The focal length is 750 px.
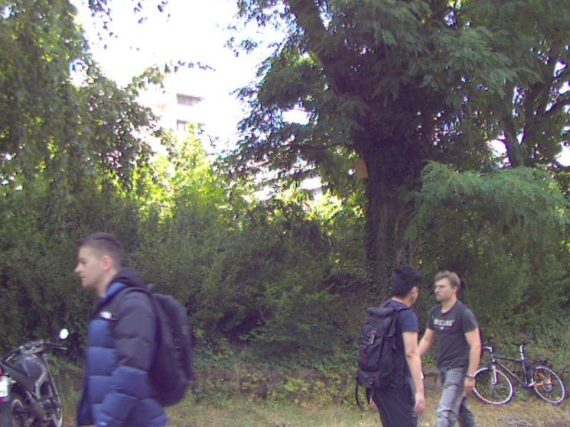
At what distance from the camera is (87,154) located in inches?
351

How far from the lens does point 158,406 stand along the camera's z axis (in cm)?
342

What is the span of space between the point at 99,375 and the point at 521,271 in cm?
1060

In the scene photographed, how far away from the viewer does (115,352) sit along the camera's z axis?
11.3ft

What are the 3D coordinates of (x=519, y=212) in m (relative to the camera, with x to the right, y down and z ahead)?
(3.08, 0.03, 10.59)

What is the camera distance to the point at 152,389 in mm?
3438

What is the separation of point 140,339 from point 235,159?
28.5 ft

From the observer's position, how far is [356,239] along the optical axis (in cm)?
1373

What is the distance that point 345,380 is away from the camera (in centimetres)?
554

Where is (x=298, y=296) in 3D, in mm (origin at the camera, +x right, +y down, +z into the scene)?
(174, 1129, 10617)

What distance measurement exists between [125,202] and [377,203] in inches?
160

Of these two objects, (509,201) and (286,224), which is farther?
(286,224)

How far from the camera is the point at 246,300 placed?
11.0 metres

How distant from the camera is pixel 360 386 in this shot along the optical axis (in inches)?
219

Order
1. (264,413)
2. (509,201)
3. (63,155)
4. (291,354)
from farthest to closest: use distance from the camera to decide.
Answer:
(291,354), (509,201), (264,413), (63,155)

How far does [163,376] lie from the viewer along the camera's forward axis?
350cm

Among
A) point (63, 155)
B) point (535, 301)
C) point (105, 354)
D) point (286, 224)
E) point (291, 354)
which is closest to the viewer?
point (105, 354)

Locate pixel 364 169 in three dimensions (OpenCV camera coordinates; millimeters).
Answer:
(1245, -661, 12657)

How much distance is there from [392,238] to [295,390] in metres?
3.33

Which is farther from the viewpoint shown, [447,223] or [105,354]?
[447,223]

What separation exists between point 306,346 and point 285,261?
4.67 ft

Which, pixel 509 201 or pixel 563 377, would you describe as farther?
pixel 563 377

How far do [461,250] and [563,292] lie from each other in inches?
94.3
